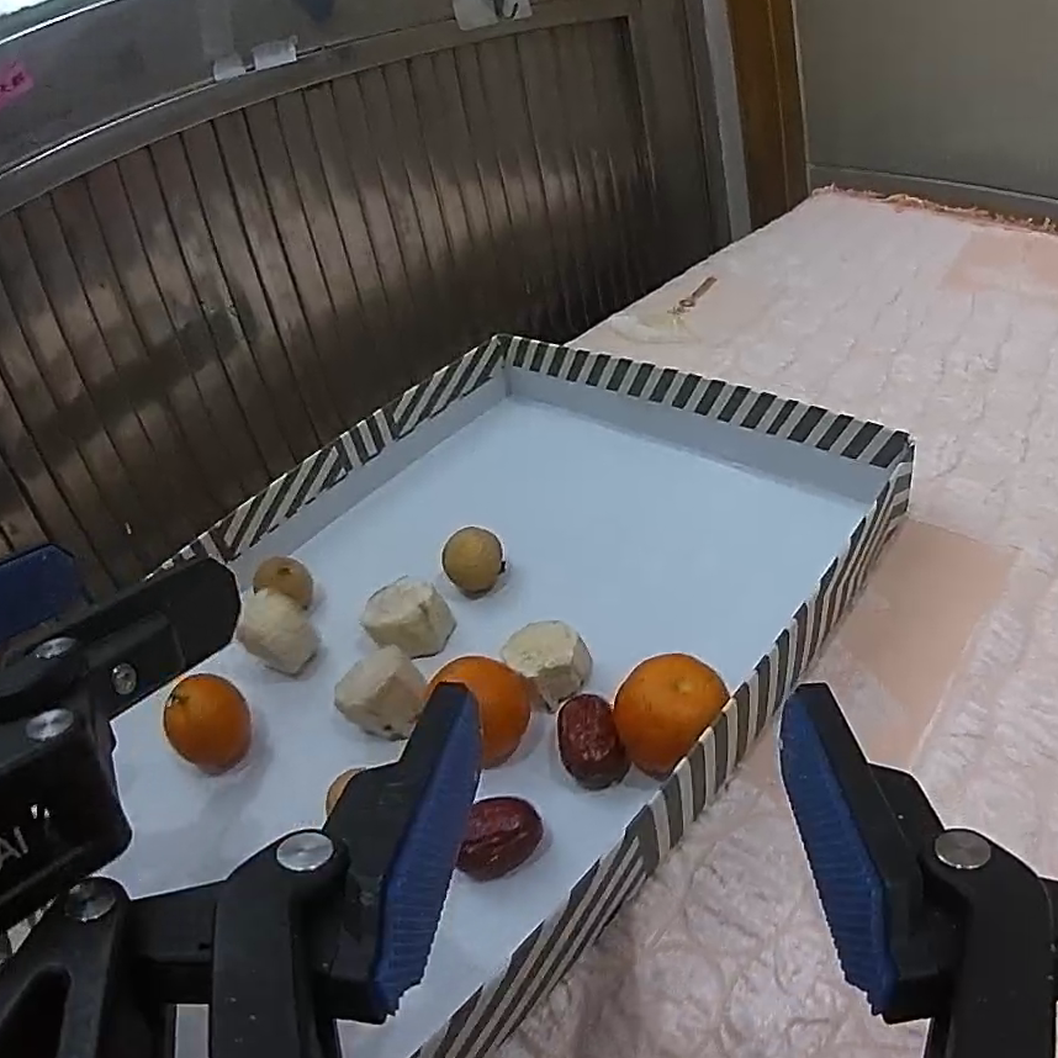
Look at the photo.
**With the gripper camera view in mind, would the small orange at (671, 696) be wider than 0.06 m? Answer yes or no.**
no

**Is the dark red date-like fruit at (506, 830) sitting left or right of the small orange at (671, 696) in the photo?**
left

